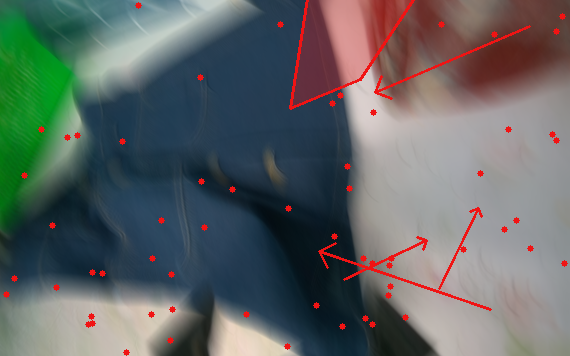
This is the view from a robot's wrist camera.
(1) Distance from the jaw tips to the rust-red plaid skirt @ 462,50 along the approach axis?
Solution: Looks like 6.8 in.
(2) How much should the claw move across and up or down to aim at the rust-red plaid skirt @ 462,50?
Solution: I'd say 6.9 in to the right and 4.4 in up.
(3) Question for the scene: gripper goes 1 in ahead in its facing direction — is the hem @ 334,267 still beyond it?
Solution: yes
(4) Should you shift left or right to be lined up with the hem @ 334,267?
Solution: Confirmed: right.
